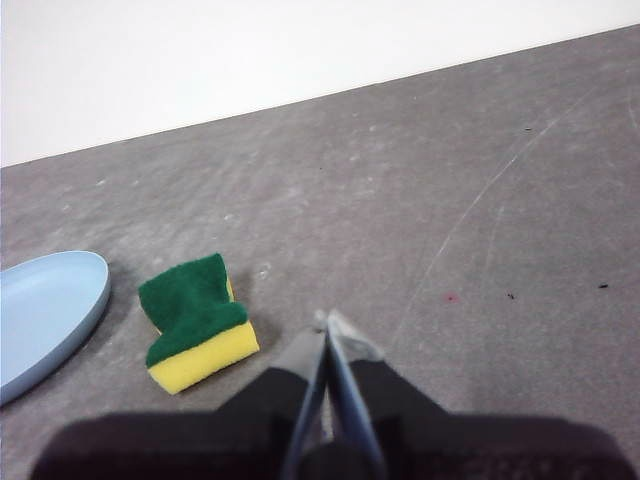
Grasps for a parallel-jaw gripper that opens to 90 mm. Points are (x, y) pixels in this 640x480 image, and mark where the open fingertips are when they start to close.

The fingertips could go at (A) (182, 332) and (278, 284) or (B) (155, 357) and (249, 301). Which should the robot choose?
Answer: B

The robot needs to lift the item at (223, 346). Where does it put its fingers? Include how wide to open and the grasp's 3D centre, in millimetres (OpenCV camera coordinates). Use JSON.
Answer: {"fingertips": [[146, 339], [243, 292]], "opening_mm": 78, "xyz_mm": [-100, 58, 343]}

